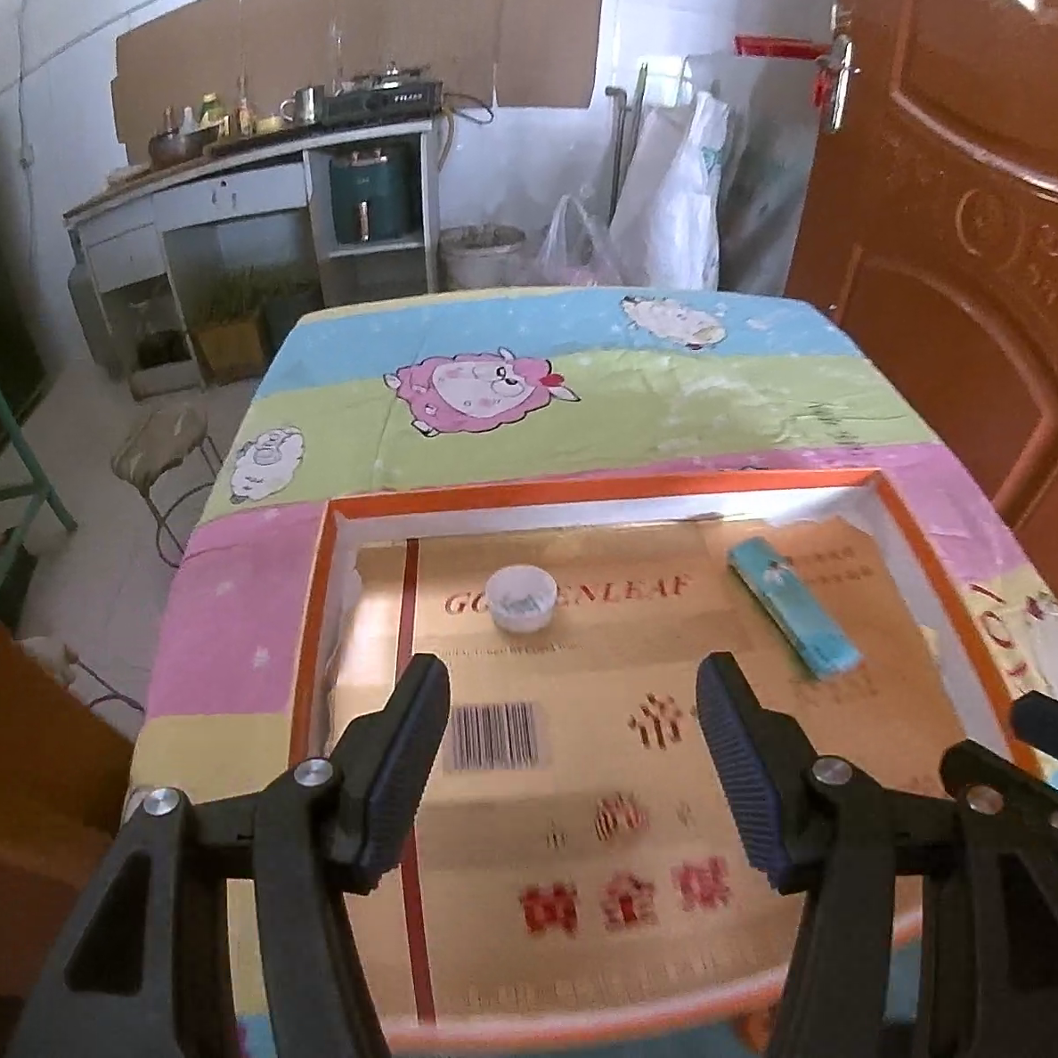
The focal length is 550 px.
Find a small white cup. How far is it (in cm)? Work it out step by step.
Pixel: (522, 600)
Endpoints: (485, 599), (557, 599)
Apparent size = 557 - 485 = 72 px
True size ~ 3.1 cm
Distance from the camera = focal length * true size / apparent size = 550 * 3.1 / 72 = 23.7 cm
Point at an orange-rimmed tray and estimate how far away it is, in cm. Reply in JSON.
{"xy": [320, 605], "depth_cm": 21.3}
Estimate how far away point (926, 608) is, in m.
0.243
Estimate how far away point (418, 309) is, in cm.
46.0
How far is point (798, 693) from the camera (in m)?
0.216
